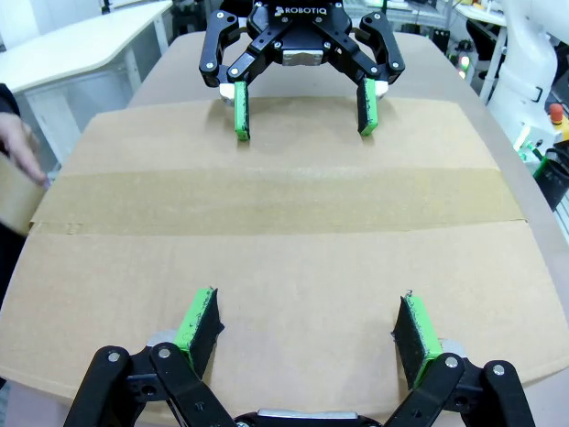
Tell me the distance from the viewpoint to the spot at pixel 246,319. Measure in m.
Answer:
0.153
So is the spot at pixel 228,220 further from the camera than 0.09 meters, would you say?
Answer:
yep
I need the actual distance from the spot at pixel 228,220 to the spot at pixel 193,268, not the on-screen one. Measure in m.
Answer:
0.036
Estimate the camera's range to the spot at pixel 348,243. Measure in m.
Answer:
0.179
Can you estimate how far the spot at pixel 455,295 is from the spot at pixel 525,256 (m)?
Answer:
0.061
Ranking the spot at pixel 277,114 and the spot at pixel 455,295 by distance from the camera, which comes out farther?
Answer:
spot at pixel 277,114
